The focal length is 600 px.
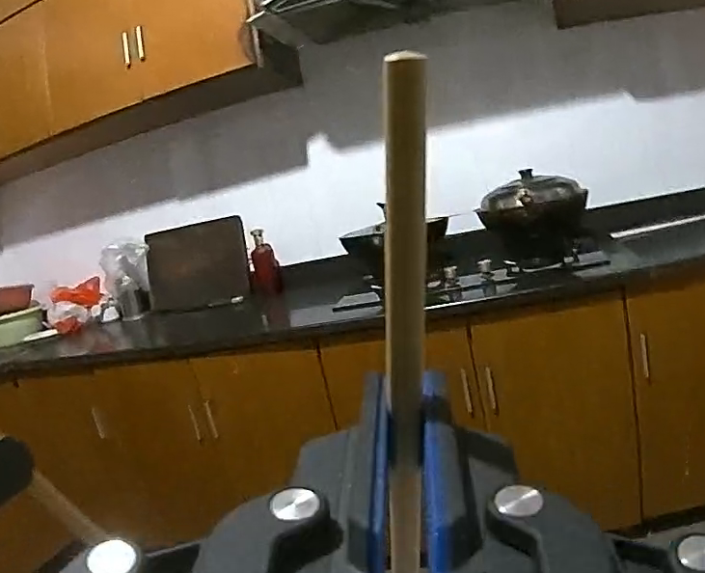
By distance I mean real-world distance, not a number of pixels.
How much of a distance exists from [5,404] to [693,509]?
2.112 metres

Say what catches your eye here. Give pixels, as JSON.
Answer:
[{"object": "paler chopstick", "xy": [402, 242]}]

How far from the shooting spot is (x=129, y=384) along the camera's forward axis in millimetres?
1636

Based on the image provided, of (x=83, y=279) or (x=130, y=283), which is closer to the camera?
(x=130, y=283)

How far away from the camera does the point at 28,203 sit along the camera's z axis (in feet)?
7.688

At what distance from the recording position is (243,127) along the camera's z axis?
2.024 meters

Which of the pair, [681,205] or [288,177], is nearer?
[681,205]

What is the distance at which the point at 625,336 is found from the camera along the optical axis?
1.281 meters

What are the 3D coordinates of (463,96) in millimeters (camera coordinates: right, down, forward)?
(353, -609, 1818)

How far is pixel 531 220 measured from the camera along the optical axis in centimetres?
146.3

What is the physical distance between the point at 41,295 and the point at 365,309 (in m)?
1.660

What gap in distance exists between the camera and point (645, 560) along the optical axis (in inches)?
2.74

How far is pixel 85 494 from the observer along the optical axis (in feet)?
5.837

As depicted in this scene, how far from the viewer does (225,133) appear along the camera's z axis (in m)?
2.046

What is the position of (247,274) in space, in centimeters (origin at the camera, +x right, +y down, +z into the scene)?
(-36.5, -3.9, 203.7)

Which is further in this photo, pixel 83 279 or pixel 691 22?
pixel 83 279

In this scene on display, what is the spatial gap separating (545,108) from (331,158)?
72.7 centimetres

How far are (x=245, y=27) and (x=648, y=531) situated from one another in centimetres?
181.1
